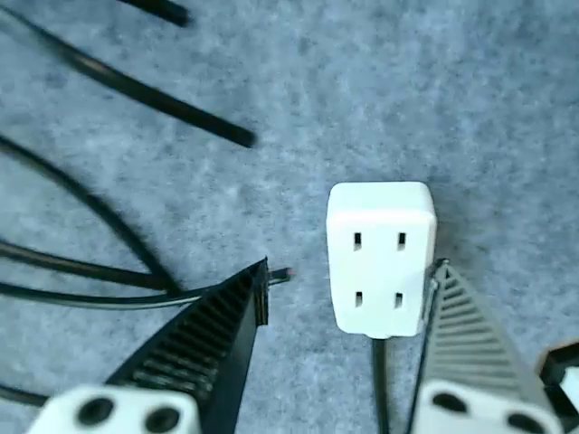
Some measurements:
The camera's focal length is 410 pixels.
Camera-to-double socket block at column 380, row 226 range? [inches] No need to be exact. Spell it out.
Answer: four inches
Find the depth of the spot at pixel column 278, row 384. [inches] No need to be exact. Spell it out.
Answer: seven inches
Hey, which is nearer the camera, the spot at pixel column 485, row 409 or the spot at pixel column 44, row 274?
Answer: the spot at pixel column 485, row 409
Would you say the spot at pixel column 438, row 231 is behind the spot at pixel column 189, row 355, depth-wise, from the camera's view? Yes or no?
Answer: yes
